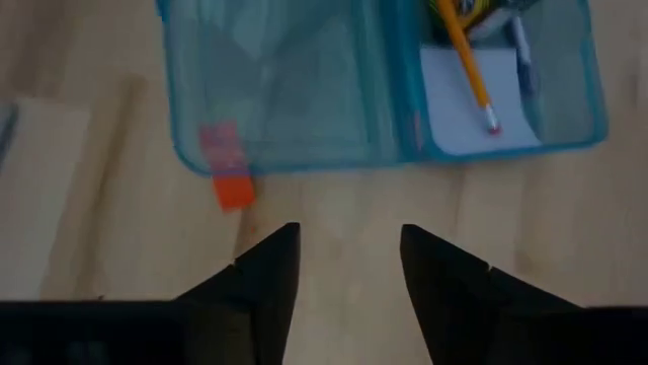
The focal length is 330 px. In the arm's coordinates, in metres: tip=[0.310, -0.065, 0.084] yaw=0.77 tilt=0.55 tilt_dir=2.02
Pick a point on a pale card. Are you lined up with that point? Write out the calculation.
Pale card: at (39, 181)
Spot straight below the gripper: (314, 242)
Error right in the image ≈ -0.149 m
Error up in the image ≈ 0.033 m
Image right, in the arm's axes = (cos(yaw), sin(yaw)) = (cos(0.77), sin(0.77)) = (0.718, 0.696)
Image up, in the arm's axes = (-sin(yaw), cos(yaw)) = (-0.696, 0.718)
Move = error right × image right + error up × image up = -0.149 × (0.718, 0.696) + 0.033 × (-0.696, 0.718) = (-0.130, -0.080) m
Target = tip + move = (0.310, -0.065) + (-0.130, -0.080) = (0.180, -0.145) m
Distance to move = √((-0.130)² + (-0.080)²) = 0.153 m
Lined up (within 0.02 m)? 0.153 ≥ 0.02, so no
